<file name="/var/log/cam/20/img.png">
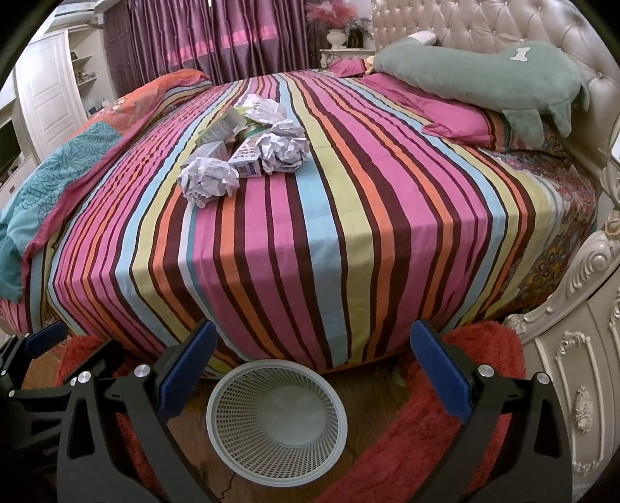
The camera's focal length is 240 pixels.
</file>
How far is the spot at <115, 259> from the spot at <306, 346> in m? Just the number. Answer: 0.326
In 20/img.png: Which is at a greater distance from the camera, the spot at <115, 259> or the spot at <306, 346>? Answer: spot at <306, 346>
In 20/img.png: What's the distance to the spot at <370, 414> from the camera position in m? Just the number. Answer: 0.505
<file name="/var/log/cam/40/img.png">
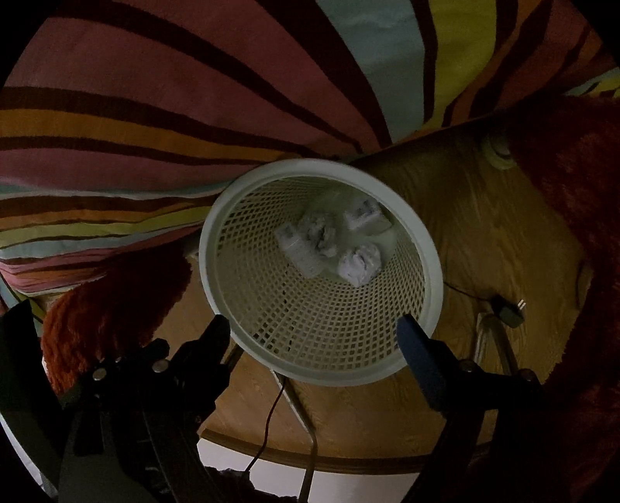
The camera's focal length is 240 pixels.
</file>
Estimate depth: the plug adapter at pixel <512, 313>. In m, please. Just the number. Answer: 0.332
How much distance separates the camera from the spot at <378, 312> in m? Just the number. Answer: 0.309
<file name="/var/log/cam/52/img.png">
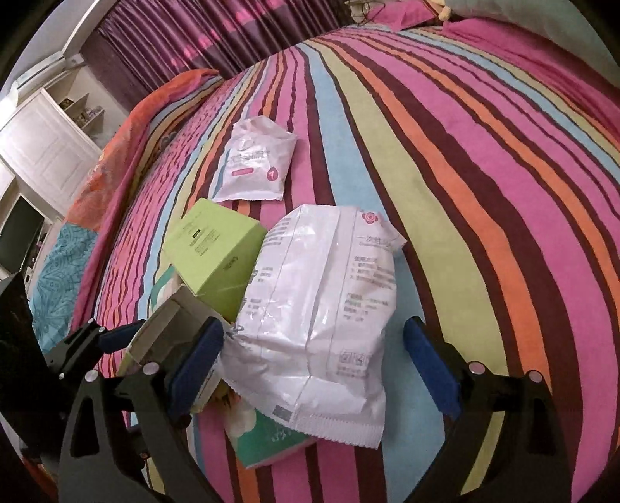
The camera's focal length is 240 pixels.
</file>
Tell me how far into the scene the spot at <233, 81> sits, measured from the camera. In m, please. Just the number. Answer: 0.808
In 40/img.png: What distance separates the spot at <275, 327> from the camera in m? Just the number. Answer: 0.310
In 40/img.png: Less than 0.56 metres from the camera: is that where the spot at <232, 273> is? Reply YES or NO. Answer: YES
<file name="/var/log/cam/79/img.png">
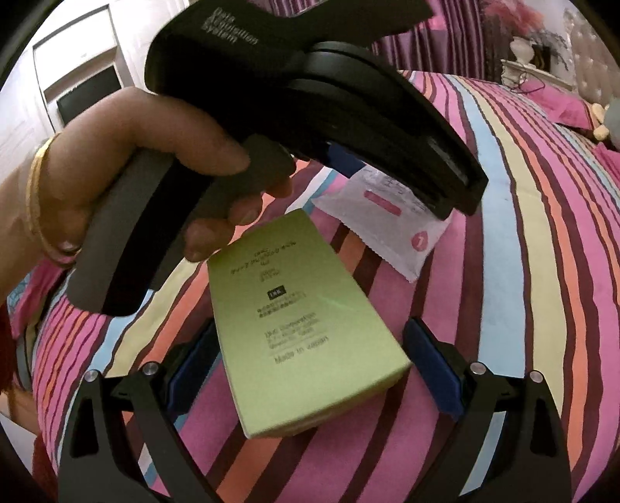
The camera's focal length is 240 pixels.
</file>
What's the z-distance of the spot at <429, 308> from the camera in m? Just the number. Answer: 0.128
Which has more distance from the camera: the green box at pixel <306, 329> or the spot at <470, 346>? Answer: spot at <470, 346>
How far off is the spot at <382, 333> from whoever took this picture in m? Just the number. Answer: 0.075
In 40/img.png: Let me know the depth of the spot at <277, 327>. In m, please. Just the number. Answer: 0.312
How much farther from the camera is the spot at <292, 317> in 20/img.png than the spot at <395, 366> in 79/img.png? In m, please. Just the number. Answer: 0.239
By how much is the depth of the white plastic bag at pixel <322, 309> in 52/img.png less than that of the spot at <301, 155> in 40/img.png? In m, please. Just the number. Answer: 0.097
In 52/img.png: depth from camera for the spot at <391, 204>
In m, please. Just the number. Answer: 0.154
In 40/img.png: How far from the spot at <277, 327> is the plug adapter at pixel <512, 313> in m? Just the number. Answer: 0.435
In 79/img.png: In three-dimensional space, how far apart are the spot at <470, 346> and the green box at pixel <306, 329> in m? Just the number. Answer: 0.096
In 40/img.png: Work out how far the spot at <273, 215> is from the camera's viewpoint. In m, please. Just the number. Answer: 0.329
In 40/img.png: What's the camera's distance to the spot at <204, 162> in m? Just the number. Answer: 0.130
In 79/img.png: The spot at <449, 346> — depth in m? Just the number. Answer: 0.084
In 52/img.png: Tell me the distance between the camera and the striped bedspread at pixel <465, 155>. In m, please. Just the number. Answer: 0.147
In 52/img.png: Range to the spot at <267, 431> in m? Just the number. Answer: 0.094
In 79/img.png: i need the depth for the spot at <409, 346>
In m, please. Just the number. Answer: 0.110
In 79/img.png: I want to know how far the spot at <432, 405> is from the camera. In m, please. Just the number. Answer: 0.092
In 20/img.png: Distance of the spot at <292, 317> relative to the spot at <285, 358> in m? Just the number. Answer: 0.140
